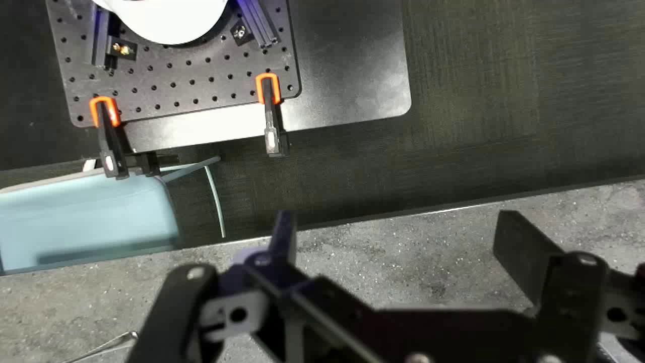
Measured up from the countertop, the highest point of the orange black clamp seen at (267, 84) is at 30 millimetres.
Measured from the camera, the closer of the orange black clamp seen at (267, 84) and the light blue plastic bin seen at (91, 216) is the orange black clamp.
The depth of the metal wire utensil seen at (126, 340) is 521 millimetres.
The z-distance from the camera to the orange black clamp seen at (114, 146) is 468 millimetres.
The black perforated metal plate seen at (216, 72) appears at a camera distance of 476 millimetres.
